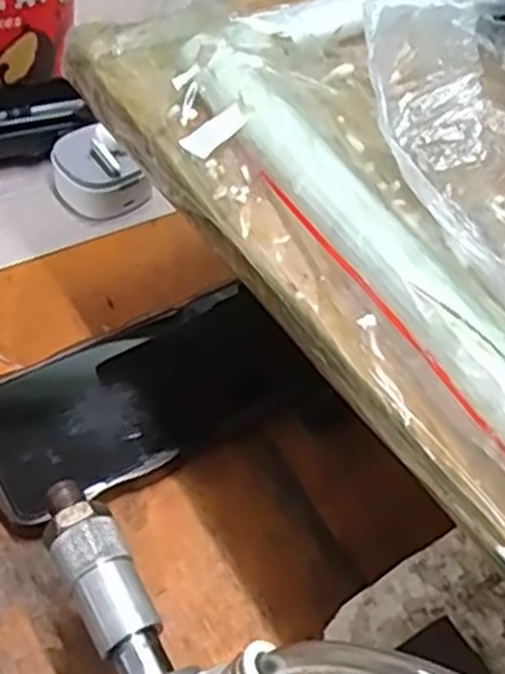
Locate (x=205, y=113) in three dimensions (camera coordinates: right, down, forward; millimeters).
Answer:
(-17, -82, 302)

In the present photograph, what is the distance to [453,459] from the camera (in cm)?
22.0

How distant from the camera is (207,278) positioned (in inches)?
17.40

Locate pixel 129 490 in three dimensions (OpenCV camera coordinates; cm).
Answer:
(-5.4, 6.7, 36.1)

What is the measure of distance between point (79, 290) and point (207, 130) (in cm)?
15.9

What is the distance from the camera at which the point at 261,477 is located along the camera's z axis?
375 millimetres

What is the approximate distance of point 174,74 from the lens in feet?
1.036

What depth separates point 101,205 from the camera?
47.5 cm

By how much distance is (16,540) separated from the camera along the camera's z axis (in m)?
0.344

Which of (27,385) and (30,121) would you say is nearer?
(27,385)

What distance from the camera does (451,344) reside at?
0.753 ft

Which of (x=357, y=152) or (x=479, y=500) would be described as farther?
(x=357, y=152)

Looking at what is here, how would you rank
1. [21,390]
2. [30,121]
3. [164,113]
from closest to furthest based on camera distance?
[164,113]
[21,390]
[30,121]

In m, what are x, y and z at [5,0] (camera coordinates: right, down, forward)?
(-0.144, -0.196, 0.472)

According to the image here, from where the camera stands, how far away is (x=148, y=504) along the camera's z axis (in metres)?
0.362

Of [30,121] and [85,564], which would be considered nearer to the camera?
[85,564]

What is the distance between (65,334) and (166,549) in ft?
0.397

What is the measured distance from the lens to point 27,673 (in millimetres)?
313

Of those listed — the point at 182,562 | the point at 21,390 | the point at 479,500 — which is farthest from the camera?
the point at 21,390

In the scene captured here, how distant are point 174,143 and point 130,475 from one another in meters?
0.147

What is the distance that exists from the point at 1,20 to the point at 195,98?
24.1 cm

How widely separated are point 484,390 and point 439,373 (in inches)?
0.54

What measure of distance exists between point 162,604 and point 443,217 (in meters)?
0.193
